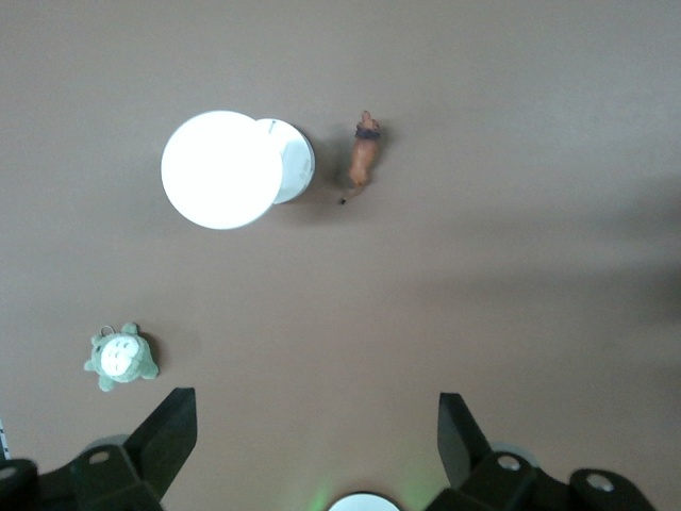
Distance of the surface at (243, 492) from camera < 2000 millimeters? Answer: Yes
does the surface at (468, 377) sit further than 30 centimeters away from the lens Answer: Yes
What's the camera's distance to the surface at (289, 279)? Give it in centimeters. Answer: Approx. 64.1 centimeters
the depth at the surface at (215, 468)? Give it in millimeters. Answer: Approx. 721 millimeters
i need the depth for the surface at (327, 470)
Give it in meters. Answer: Approx. 0.703 meters
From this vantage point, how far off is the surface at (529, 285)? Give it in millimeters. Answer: Approx. 614 millimeters
